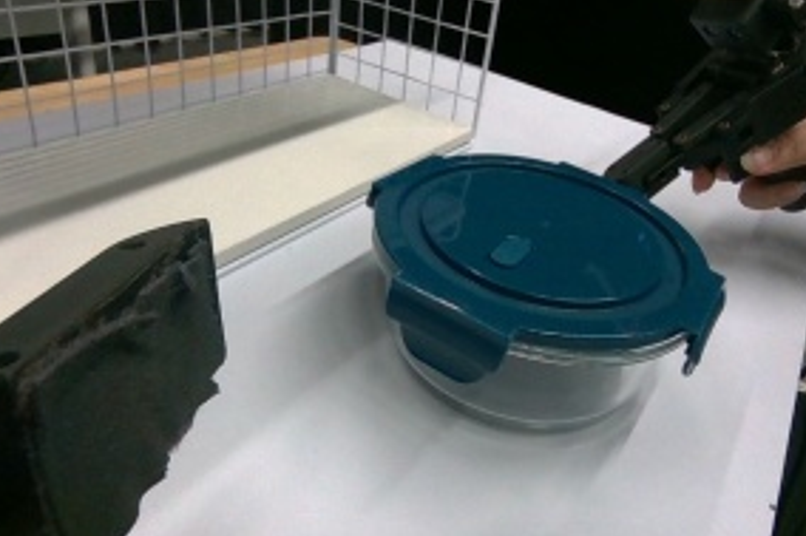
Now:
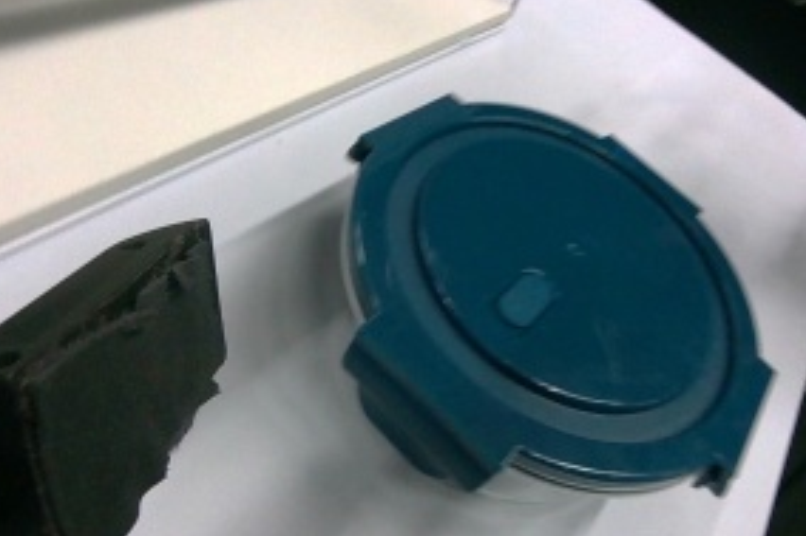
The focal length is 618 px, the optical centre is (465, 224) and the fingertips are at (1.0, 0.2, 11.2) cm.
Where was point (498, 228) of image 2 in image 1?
[480, 219]
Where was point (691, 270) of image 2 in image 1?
[641, 226]
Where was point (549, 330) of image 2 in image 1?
[532, 266]
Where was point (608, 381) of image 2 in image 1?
[587, 289]
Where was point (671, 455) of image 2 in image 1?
[647, 324]
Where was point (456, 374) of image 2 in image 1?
[462, 295]
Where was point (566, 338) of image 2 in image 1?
[547, 269]
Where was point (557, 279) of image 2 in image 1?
[532, 239]
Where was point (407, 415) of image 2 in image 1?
[434, 328]
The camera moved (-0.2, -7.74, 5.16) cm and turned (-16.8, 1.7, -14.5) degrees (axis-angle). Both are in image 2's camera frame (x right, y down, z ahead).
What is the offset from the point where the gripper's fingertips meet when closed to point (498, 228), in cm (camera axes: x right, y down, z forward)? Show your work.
Match in image 1: (480, 219)
Lens distortion: small
Without the rotation = (480, 219) rotated by (16.8, -1.7, 14.5) degrees = (486, 36)
Parallax in y = 36 − 228 = -192 px
Pixels from centre = 36 − 224 = -188 px
Depth = (focal length × move down − pixels from centre × move ahead) / parallax = (618 × (-7.74) − (-188) × 5.16) / (-192) = (-4783.32 − (-970.08)) / (-192) = -3813.24 / (-192) = 19.9 cm
Right of the camera = (x − centre x) × depth / focal length = (498 − 465) × 19.9 / 618 = 1.1 cm
Down from the camera = (y − centre y) × depth / focal length = (228 − 224) × 19.9 / 618 = 0.1 cm
From the fingertips = (right, down, depth) − fingertips = (1.1, 0.1, 19.9) − (1.0, 0.2, 11.2) = (0.1, -0.1, 8.7) cm
Would closing now pinch that exact spot? no
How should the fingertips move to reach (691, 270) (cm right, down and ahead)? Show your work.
Match in image 1: (641, 226)
Lens distortion: small
Without the rotation = (641, 226) rotated by (16.8, -1.7, 14.5) degrees = (644, 86)
Parallax in y = 86 − 270 = -184 px
Pixels from centre = 86 − 224 = -138 px
Depth = (focal length × move down − pixels from centre × move ahead) / parallax = (618 × (-7.74) − (-138) × 5.16) / (-184) = (-4783.32 − (-712.08)) / (-184) = -4071.24 / (-184) = 22.1 cm
Right of the camera = (x − centre x) × depth / focal length = (691 − 465) × 22.1 / 618 = 8.1 cm
Down from the camera = (y − centre y) × depth / focal length = (270 − 224) × 22.1 / 618 = 1.6 cm
From the fingertips = (right, down, depth) − fingertips = (8.1, 1.6, 22.1) − (1.0, 0.2, 11.2) = (7.1, 1.4, 10.9) cm
Would closing now pinch that exact spot? no
